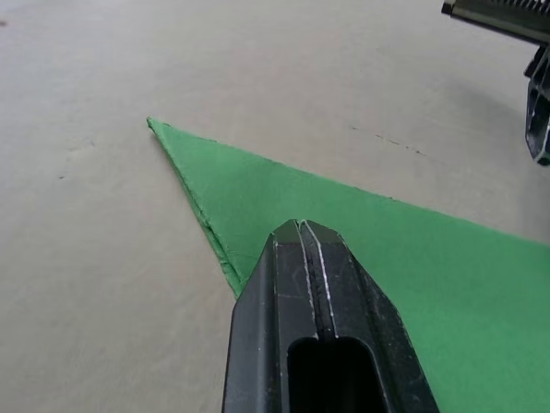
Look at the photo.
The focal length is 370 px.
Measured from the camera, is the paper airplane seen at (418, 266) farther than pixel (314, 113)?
No
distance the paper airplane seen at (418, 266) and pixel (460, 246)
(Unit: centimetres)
Roughly 1.8 cm.
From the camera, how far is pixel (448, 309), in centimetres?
9.9 cm.
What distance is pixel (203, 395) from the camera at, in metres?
0.078 m from the camera.
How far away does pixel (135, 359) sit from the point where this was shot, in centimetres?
Roughly 8.0 cm from the viewpoint.
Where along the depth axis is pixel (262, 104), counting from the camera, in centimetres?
14.2 cm from the camera.
